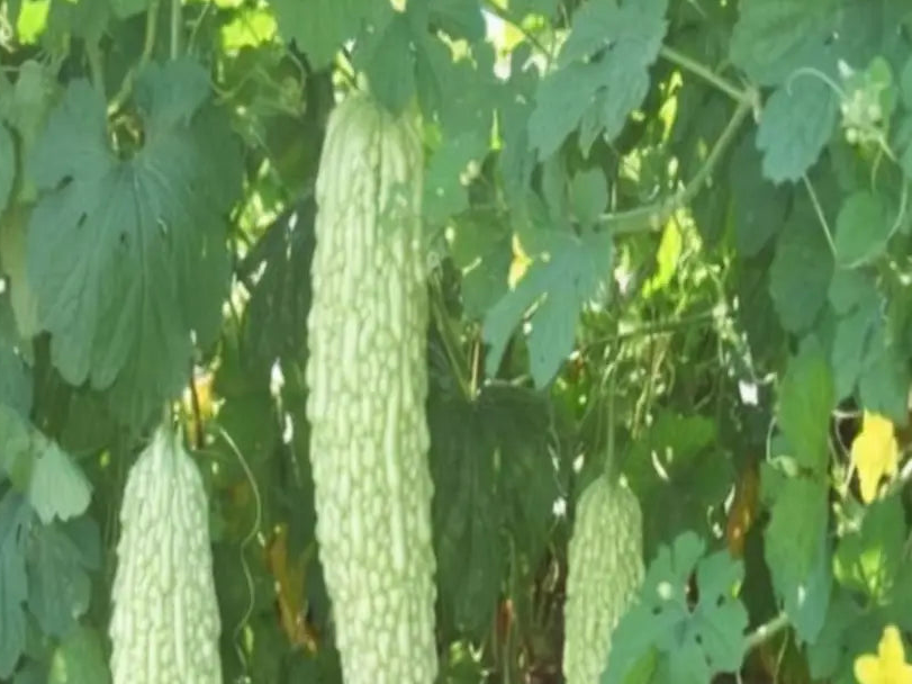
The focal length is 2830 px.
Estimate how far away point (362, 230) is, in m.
1.14
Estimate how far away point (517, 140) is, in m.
1.12
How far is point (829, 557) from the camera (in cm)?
119.2
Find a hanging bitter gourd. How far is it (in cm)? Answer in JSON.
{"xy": [375, 431], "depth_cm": 114.7}
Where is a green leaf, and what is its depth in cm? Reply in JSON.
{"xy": [134, 235], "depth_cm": 118.1}
